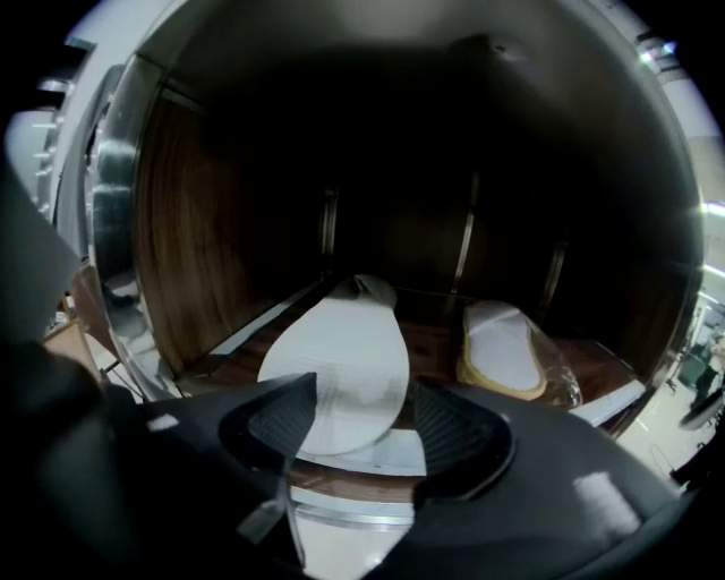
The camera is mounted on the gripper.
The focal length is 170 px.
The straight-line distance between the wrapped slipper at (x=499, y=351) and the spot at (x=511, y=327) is 0.056 metres.
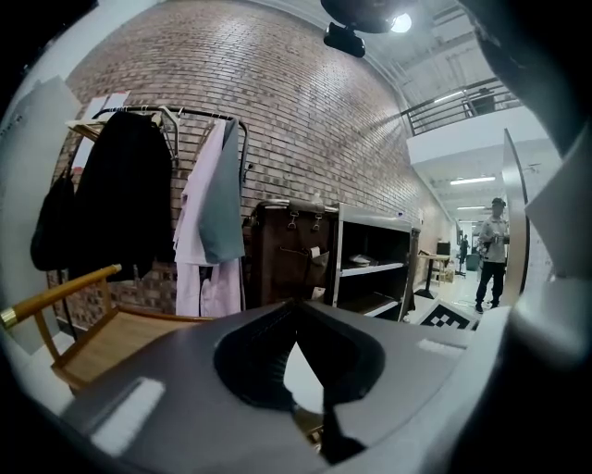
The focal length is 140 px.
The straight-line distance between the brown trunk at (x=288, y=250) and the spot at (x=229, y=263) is 0.215 metres.
